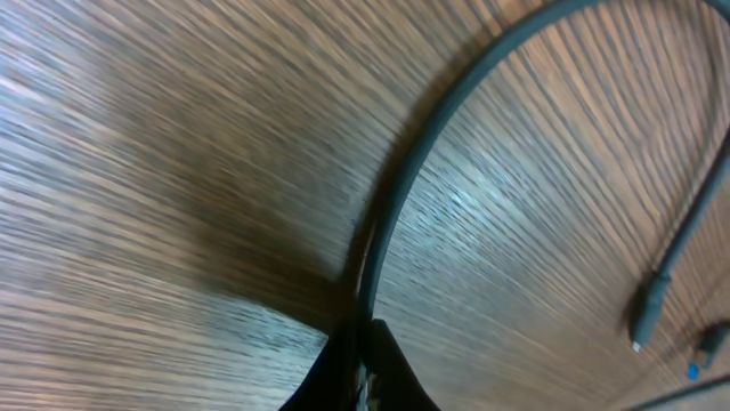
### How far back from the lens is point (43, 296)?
2.6 inches or so.

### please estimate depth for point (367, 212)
Looks like 3.3 inches.

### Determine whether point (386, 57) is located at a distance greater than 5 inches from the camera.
No

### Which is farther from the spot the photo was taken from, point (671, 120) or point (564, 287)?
The farther one is point (564, 287).

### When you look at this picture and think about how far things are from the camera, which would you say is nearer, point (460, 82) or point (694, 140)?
Point (460, 82).

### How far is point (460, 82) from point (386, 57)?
Roughly 0.7 inches in a straight line.

